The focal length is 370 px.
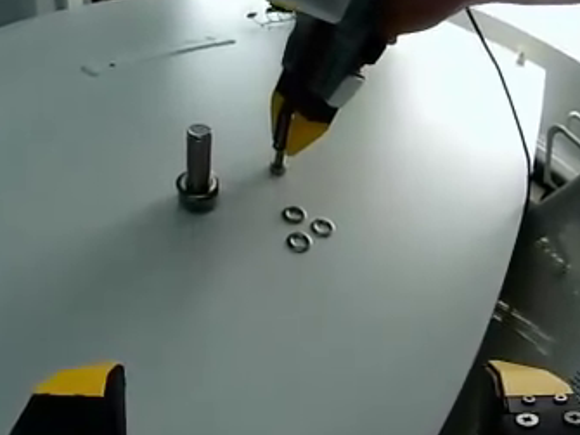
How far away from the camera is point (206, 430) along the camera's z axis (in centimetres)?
16.7

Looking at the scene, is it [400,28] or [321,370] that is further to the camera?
[400,28]

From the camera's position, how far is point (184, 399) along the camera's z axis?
0.178m

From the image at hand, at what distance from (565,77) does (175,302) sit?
8.825 ft

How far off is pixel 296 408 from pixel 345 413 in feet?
0.092

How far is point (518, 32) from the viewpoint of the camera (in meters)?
1.904

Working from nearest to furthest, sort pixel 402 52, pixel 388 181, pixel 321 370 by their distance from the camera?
pixel 321 370
pixel 388 181
pixel 402 52

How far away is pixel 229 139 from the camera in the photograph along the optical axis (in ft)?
1.239

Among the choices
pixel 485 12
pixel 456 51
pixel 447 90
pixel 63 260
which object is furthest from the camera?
pixel 485 12

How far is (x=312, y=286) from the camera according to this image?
25.3cm

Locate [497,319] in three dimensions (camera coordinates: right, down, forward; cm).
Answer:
(17.7, 8.8, 26.9)

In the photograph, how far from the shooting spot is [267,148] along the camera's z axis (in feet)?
1.235

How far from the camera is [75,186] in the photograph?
0.933ft

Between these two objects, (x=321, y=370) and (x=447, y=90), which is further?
(x=447, y=90)

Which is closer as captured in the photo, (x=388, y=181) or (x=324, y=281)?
(x=324, y=281)

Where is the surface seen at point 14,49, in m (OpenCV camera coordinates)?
(-0.570, -0.344, 0.540)

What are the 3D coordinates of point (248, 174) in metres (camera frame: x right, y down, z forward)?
(-0.038, -0.040, 0.337)

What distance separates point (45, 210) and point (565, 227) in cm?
52.9

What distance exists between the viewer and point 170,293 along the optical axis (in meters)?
0.227

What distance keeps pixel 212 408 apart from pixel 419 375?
0.130 metres

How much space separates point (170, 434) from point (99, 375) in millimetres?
94

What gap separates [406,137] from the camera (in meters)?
0.456

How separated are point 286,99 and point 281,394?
23.7 cm
